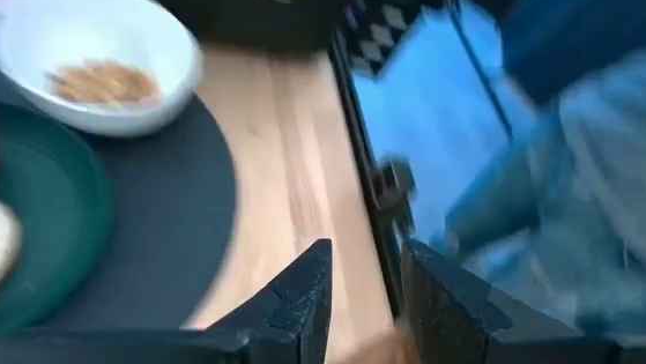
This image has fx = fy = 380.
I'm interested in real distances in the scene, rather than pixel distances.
direct distance pixel (442, 145)–pixel (53, 292): 73.3 inches.
pixel (442, 145) minus pixel (170, 238) depth: 62.4 inches.
camera depth of pixel (124, 20): 14.7 inches.
